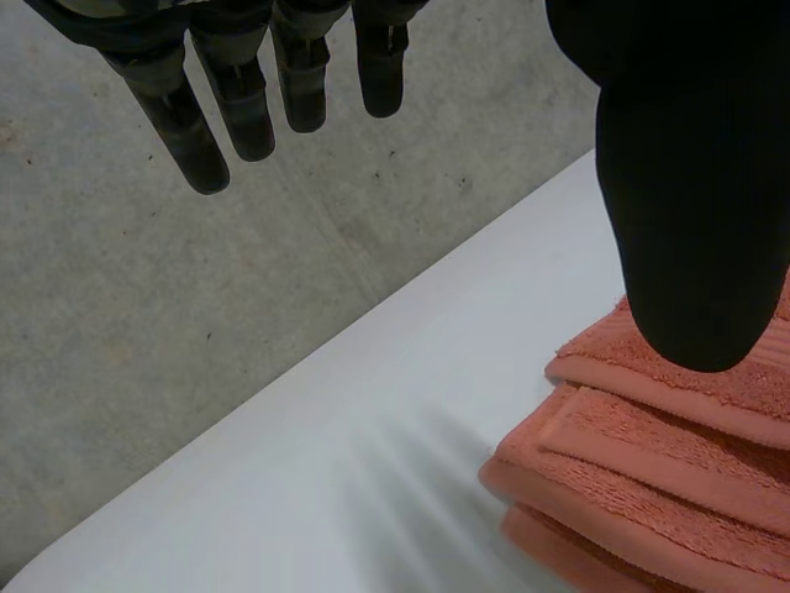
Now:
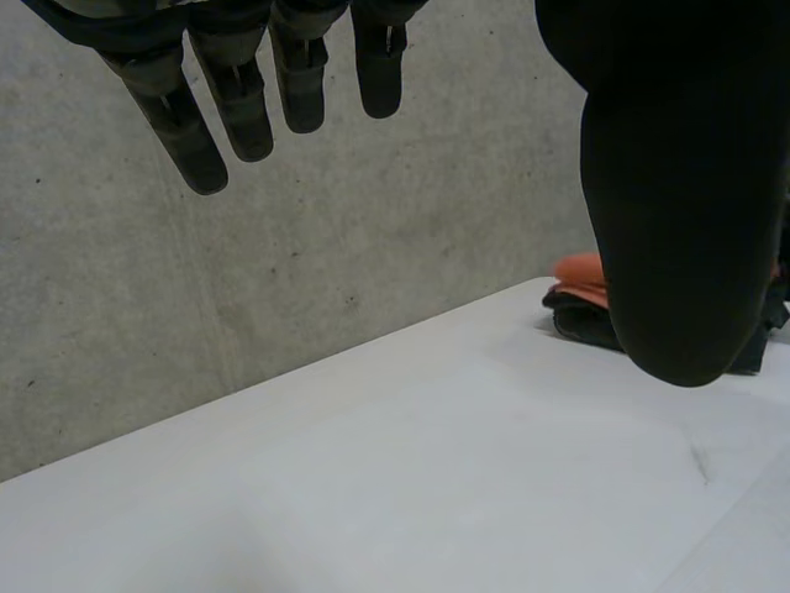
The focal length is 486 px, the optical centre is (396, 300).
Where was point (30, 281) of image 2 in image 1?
[176, 247]
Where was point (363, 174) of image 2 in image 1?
[434, 45]
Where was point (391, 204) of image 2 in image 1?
[474, 67]
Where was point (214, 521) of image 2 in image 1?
[390, 396]
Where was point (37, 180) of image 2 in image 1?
[150, 157]
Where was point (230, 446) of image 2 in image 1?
[388, 341]
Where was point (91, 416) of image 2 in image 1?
[265, 353]
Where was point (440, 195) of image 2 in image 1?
[524, 39]
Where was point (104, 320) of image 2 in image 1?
[245, 266]
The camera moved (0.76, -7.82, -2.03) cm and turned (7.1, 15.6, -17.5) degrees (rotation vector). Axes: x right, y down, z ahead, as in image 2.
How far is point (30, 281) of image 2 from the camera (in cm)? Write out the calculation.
In image 1: (176, 247)
Lens distortion: small
With the camera's turn undone = (176, 247) rotated by (-7.1, -15.6, 17.5) degrees = (20, 207)
Parallax in y = 207 - 281 = -74 px
Pixels from centre = 207 - 300 = -93 px
Depth = (focal length * move down - pixels from centre * move ahead) / parallax = (486 * (-7.82) - (-93) * (-2.03)) / (-74) = (-3800.52 - 188.79) / (-74) = -3989.31 / (-74) = 53.9 cm
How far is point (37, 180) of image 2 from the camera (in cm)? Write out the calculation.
In image 1: (150, 157)
Lens distortion: small
With the camera's turn undone = (150, 157) rotated by (-7.1, -15.6, 17.5) degrees = (28, 102)
Parallax in y = 102 - 180 = -78 px
Pixels from centre = 102 - 300 = -198 px
Depth = (focal length * move down - pixels from centre * move ahead) / parallax = (486 * (-7.82) - (-198) * (-2.03)) / (-78) = (-3800.52 - 401.94) / (-78) = -4202.46 / (-78) = 53.9 cm
